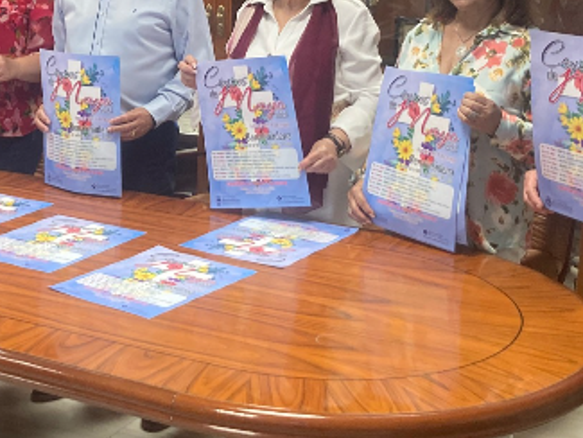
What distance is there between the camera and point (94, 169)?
297 cm

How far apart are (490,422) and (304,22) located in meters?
1.47

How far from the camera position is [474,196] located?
2.94m

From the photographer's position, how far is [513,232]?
299 cm

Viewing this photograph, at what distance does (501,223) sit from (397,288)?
0.67 meters

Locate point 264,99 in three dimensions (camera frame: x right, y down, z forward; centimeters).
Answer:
(-6, -29, 274)

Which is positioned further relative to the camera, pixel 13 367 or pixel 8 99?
pixel 8 99

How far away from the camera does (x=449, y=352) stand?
6.77 ft

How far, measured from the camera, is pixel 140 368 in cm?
191

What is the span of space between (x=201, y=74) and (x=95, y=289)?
713mm

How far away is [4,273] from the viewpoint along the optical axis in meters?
2.35

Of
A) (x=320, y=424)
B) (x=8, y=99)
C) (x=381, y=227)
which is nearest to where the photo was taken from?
(x=320, y=424)

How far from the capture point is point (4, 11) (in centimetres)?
328

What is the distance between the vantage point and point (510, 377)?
1.97m

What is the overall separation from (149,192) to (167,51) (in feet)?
1.37

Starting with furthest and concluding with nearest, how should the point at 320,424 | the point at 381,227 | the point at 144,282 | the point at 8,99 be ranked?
the point at 8,99 → the point at 381,227 → the point at 144,282 → the point at 320,424

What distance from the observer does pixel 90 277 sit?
234 centimetres

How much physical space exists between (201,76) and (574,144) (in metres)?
0.87

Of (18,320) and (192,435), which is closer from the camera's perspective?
(18,320)

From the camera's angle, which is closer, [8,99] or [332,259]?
[332,259]

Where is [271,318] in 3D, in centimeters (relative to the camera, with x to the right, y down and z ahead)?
(-4, 19, 218)

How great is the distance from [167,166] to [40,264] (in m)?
1.01

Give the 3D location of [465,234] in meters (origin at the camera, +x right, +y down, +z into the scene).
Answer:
(0.39, 0.03, 2.70)
